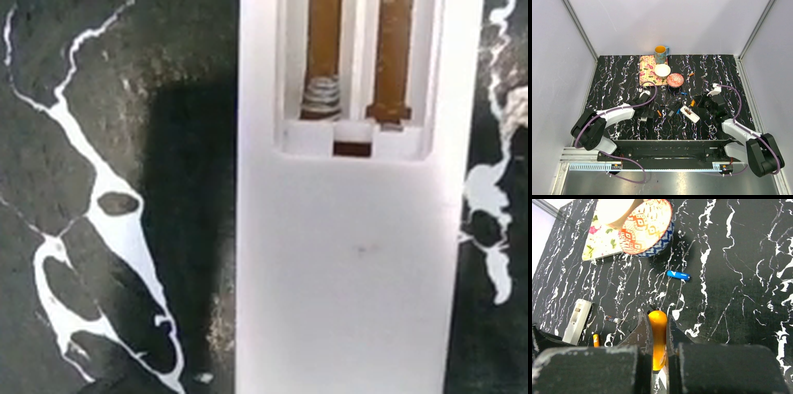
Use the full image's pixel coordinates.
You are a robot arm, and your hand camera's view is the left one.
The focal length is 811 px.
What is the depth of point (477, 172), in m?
0.143
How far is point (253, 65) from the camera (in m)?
0.118
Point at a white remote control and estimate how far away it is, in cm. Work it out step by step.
Location: (352, 201)
Opposite edges: (238, 202), (460, 207)
Span in pixels = √((460 − 238)² + (207 − 202)²) = 222 px
True span ≈ 3.4 cm
Depth = focal length × true span / span in pixels = 811 × 3.4 / 222 = 12.4 cm
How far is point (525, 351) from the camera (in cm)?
15.4
